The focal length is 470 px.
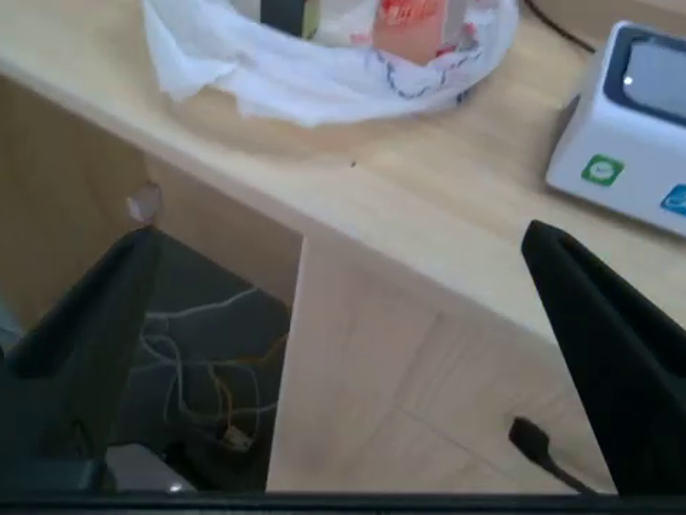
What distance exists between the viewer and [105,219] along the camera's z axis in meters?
1.187

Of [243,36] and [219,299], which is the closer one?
[243,36]

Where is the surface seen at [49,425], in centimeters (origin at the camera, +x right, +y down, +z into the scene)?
(-4.1, 2.4, 6.3)

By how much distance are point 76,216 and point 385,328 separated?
3.419 ft

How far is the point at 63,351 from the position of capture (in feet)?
0.258

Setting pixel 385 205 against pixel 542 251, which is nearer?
pixel 542 251

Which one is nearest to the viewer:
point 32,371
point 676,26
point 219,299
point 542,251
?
point 32,371

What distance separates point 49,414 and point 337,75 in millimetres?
276

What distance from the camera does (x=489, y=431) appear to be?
354 millimetres

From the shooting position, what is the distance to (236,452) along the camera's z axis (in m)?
1.067

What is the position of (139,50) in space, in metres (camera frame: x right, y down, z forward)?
(-0.160, -0.162, 0.356)

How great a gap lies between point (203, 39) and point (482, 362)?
10.46 inches

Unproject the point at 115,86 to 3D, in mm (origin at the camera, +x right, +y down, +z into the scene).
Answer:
(-163, -123, 324)

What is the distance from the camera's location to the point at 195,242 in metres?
1.298

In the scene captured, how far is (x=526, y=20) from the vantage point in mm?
450

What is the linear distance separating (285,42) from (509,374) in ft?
0.830

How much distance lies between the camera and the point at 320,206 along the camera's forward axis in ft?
0.900

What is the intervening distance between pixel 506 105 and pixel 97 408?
34.4 cm

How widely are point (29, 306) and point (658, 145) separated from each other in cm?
133.7

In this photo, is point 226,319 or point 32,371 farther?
point 226,319

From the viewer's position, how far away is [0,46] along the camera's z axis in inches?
13.13

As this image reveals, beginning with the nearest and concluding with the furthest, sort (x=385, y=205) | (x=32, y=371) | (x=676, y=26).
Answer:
1. (x=32, y=371)
2. (x=385, y=205)
3. (x=676, y=26)

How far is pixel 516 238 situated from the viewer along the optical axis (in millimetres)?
279
